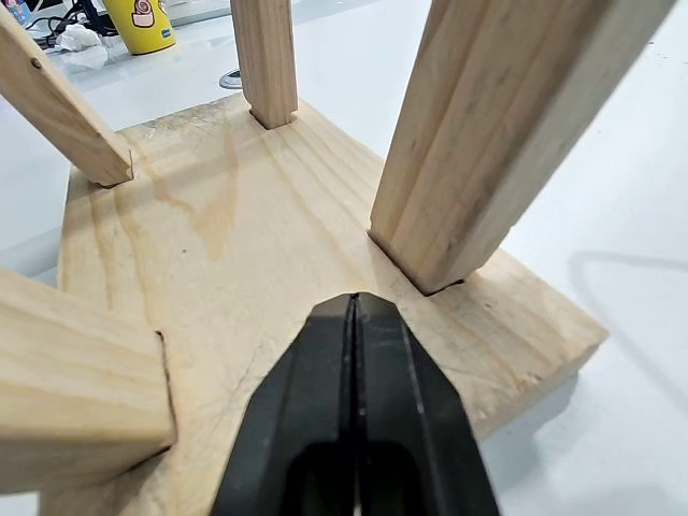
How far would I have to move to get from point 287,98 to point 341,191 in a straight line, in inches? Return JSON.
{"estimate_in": 3.4}
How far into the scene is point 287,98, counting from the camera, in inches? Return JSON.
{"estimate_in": 7.7}
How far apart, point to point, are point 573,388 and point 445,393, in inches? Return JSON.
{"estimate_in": 3.0}
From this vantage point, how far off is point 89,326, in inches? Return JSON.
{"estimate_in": 3.2}
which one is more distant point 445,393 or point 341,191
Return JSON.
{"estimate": "point 341,191"}
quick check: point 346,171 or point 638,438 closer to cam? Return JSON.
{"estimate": "point 638,438"}
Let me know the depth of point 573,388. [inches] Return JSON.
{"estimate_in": 4.3}
